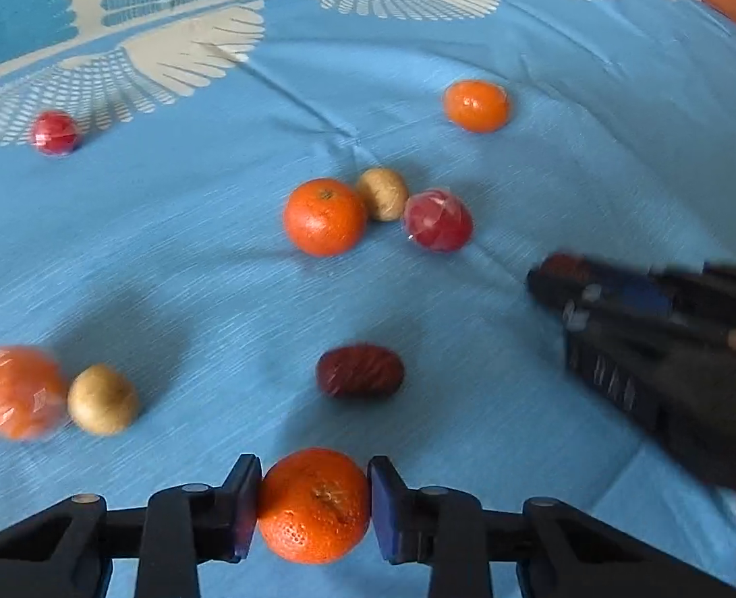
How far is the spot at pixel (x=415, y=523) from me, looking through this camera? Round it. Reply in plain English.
Along the camera's viewing axis, the spot at pixel (x=415, y=523) is 10 cm out.
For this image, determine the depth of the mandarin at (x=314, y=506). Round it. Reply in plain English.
The distance from the camera to the mandarin at (x=314, y=506) is 12 cm.
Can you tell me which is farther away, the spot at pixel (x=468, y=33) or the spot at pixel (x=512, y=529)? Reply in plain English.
Of the spot at pixel (x=468, y=33) and the spot at pixel (x=512, y=529), the more remote from the camera is the spot at pixel (x=468, y=33).
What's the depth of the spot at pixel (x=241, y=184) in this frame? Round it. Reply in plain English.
Looking through the camera, the spot at pixel (x=241, y=184) is about 25 cm away.
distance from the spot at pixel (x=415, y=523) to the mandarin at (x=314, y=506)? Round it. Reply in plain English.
The direct distance between the spot at pixel (x=415, y=523) and the mandarin at (x=314, y=506) works out to 3 cm.
